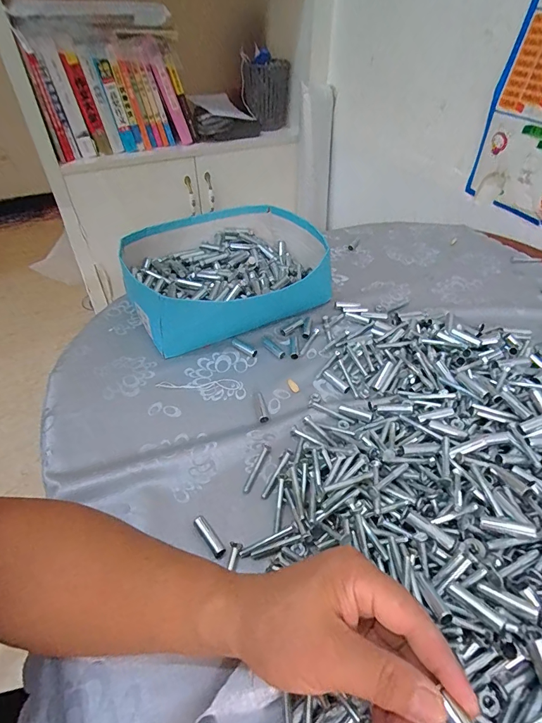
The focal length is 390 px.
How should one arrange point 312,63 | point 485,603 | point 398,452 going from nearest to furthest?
point 485,603
point 398,452
point 312,63

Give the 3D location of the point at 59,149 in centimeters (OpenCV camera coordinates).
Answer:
(-61.0, -61.4, 111.3)

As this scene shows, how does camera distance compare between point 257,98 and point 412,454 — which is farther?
point 257,98

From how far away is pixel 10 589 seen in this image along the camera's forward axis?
0.863ft

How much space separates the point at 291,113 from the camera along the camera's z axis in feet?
4.120

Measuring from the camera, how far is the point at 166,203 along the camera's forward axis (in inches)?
48.00

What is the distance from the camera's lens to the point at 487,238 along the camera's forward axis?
0.769 metres

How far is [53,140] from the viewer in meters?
1.074

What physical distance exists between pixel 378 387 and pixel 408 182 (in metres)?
0.810

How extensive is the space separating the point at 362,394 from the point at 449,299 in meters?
0.274

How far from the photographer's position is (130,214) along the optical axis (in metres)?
1.196

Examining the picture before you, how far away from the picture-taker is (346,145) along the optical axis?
1.228 meters

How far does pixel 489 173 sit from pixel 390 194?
357 mm

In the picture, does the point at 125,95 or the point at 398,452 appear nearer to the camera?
the point at 398,452

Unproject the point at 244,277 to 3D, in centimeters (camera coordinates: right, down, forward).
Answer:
(-4.0, -12.3, 56.7)

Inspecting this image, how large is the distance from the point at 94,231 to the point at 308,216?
0.711 meters

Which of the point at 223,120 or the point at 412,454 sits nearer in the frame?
the point at 412,454

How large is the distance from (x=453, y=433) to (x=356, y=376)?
0.134 metres

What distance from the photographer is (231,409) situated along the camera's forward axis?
18.04 inches

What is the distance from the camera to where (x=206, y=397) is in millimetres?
475

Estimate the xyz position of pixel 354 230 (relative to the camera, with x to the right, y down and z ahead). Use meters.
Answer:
(0.173, -0.273, 0.800)

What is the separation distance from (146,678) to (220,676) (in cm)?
5.4

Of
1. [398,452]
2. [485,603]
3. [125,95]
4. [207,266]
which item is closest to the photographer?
[485,603]
